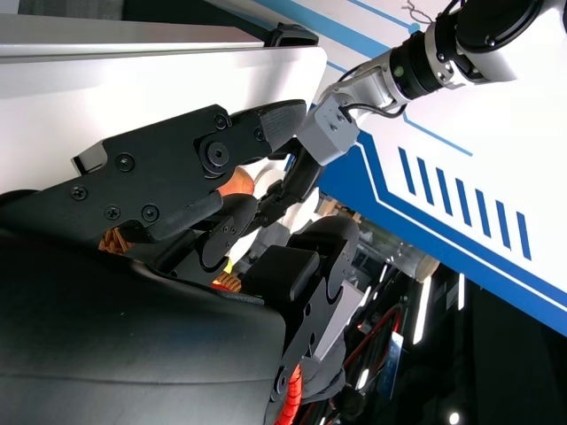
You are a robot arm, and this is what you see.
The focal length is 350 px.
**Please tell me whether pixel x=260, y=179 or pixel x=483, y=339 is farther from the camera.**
My answer is pixel x=483, y=339.

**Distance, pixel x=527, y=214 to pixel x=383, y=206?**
Straight line: 41.0cm.

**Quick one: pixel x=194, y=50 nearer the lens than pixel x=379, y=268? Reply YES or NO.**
YES

